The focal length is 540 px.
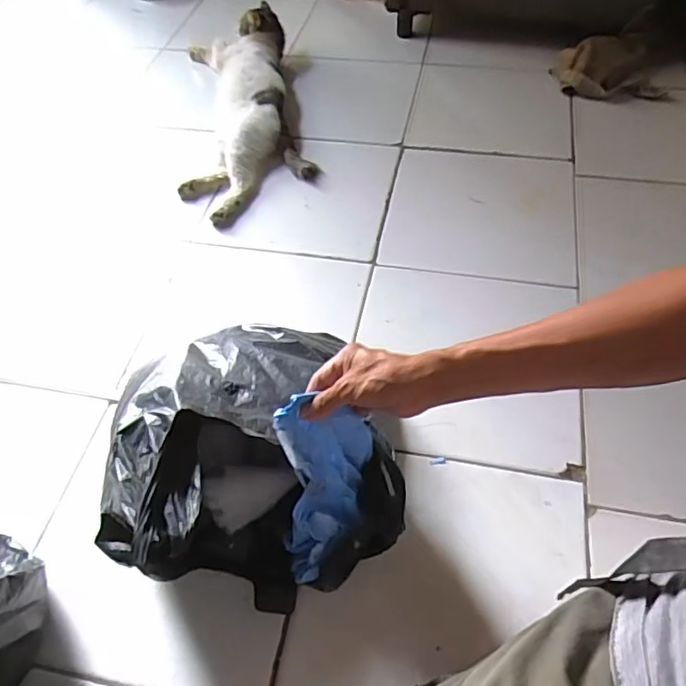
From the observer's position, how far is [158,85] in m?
1.135

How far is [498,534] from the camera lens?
2.041ft

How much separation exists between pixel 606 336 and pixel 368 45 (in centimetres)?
107.1

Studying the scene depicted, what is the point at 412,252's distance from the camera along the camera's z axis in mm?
889

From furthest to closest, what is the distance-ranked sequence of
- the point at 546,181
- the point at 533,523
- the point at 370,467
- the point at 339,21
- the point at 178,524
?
1. the point at 339,21
2. the point at 546,181
3. the point at 533,523
4. the point at 370,467
5. the point at 178,524

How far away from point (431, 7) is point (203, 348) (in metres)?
0.964

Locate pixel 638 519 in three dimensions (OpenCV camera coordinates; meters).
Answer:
(0.343, 0.206, 0.620)

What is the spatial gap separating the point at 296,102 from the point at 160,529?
0.908 m

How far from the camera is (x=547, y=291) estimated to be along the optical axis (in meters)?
0.830

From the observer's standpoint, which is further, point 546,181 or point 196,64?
point 196,64

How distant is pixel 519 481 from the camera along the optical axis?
660mm

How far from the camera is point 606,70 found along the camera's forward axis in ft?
3.578

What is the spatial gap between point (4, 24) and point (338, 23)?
30.31 inches

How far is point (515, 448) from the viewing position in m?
0.682

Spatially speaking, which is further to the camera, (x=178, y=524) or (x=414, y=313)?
(x=414, y=313)

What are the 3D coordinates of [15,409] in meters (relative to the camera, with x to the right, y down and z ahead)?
(-0.445, 0.092, 0.741)

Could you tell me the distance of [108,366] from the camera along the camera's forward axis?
31.59 inches

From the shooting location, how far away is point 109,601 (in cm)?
59.2

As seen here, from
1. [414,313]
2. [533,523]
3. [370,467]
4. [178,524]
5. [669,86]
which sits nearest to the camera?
[178,524]

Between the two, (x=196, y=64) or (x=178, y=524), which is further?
(x=196, y=64)

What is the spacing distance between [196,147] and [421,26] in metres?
0.579

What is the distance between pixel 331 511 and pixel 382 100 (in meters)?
0.861

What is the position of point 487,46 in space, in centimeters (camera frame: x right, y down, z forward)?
(31.1, -63.5, 120.3)
